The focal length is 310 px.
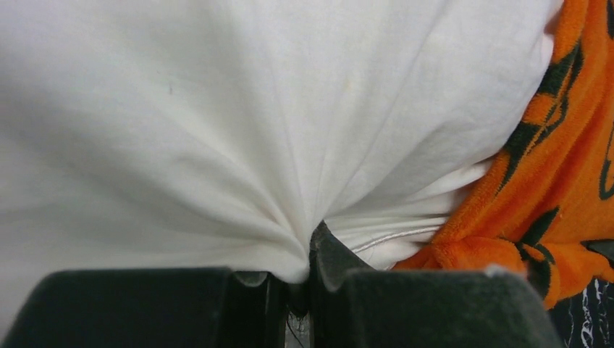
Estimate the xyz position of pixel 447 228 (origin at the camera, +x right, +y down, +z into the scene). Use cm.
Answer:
(7.7, 2.7, 16.4)

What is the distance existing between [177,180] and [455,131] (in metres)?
0.123

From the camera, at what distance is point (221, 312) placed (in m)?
0.035

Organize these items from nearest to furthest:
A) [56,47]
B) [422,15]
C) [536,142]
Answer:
[56,47], [422,15], [536,142]

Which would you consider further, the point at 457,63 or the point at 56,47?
the point at 457,63

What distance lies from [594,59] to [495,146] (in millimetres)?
70

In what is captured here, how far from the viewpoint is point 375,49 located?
0.133 meters

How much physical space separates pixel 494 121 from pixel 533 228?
0.082 meters

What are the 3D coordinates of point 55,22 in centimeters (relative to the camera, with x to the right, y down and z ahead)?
(-8.6, -5.4, 10.7)

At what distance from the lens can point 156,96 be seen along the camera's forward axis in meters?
0.116

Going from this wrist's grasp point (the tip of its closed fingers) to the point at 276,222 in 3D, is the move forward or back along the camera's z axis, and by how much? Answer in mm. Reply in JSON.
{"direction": "back", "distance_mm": 34}

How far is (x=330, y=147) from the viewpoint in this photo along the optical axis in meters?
0.128

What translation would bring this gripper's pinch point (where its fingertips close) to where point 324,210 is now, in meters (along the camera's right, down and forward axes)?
(0.012, -0.004, -0.024)

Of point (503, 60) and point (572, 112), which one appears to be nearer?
point (503, 60)

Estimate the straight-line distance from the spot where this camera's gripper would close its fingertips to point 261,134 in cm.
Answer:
4.7

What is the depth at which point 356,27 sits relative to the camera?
0.131 m

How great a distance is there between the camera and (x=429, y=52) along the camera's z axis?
137 mm

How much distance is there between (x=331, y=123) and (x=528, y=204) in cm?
13.1

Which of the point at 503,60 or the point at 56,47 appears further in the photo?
the point at 503,60

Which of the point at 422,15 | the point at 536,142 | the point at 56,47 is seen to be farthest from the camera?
the point at 536,142

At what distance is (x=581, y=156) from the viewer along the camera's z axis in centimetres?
18.2

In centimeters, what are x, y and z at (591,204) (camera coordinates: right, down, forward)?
(19.2, 1.8, 20.4)

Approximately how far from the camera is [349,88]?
0.131m

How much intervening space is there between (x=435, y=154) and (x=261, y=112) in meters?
0.083

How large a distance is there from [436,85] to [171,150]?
0.377ft

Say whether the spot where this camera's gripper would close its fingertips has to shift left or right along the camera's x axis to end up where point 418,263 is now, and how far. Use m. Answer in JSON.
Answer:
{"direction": "right", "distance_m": 0.064}

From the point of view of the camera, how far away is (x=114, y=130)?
110 millimetres
